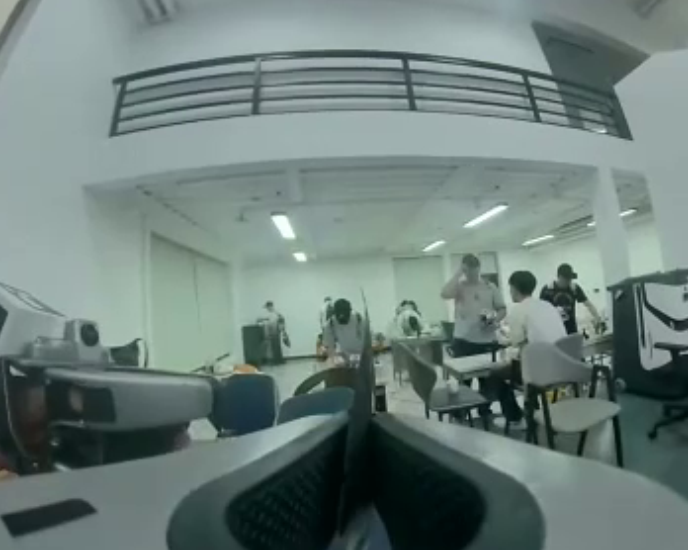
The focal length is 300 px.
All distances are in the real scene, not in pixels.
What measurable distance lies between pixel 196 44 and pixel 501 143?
12.670 ft

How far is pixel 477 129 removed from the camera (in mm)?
2730

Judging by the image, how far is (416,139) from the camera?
268.3 cm

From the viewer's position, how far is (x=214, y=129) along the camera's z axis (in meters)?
2.597

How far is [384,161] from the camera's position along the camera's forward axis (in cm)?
275.6

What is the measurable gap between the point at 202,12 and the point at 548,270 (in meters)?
9.063

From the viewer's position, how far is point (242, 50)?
3.060 m

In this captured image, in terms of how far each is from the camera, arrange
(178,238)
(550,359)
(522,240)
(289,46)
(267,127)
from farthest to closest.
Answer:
(522,240)
(178,238)
(289,46)
(267,127)
(550,359)

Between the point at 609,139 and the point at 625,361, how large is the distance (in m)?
2.788

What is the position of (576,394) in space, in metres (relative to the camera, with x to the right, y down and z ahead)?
(1.807, 0.953, 1.887)

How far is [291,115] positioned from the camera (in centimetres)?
263.9

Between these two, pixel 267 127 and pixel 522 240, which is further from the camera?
pixel 522 240

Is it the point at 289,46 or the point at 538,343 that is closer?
the point at 538,343

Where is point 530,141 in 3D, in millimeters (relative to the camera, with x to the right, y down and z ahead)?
(2031, -1463, 2761)

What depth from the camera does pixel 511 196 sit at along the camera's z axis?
454.3 cm

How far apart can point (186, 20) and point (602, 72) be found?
7.651m

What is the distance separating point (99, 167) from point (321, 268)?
4.724 metres

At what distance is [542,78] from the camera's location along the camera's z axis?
10.282 feet

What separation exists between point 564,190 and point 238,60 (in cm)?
493.8

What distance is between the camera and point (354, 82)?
292.2 cm

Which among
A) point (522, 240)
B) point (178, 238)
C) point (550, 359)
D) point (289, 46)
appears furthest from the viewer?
point (522, 240)

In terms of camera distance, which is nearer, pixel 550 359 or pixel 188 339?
pixel 550 359

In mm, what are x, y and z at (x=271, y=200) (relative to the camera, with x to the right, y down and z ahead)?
(-1035, -1053, 4152)
